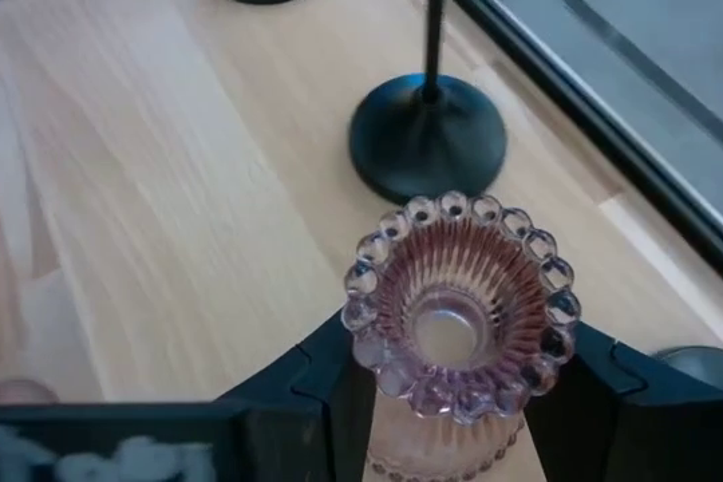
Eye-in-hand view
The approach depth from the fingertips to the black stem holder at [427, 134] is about 0.079 m.
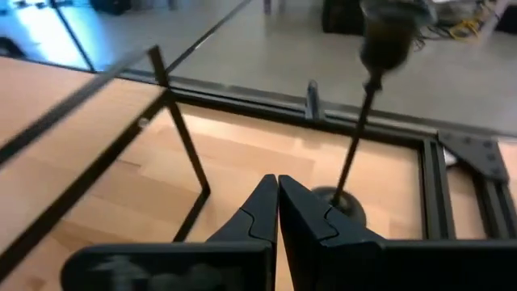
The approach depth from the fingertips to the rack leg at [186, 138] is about 0.129 m.
